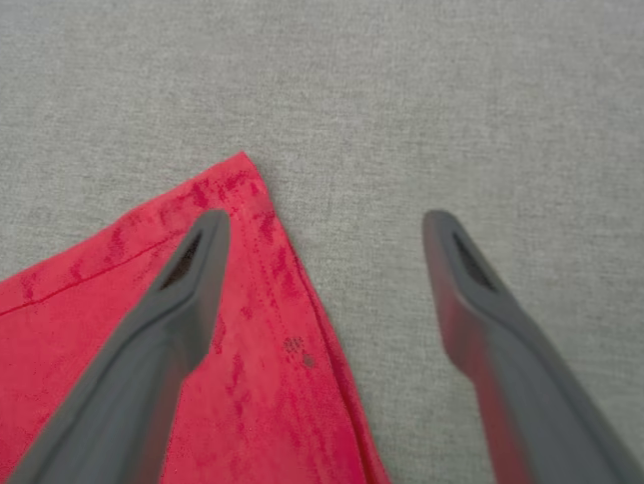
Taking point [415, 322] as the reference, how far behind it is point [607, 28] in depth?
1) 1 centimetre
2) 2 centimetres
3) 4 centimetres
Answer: 3
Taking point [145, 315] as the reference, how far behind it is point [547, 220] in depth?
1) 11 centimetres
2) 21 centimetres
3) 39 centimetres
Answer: 1
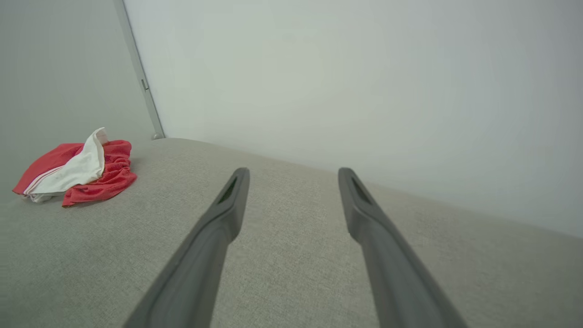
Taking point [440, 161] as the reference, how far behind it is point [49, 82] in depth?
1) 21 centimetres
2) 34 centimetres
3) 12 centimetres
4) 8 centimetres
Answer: 3
